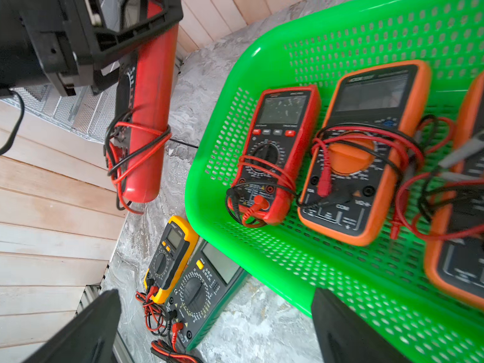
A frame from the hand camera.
Q: lateral offset of the red multimeter near [288, 107] from the end effector's fingertips. I need it in cm. Digits only. Use signs: + is left.
-9
Q: lateral offset of the green basket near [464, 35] from the end effector's fingertips. I need it in cm. Digits only. Use signs: + is left.
-21
In the picture from the camera on the wrist, what's the up/down difference between the red multimeter near [288, 107] and the gripper's direction line (cm)? Digits only. Positive means up.
5
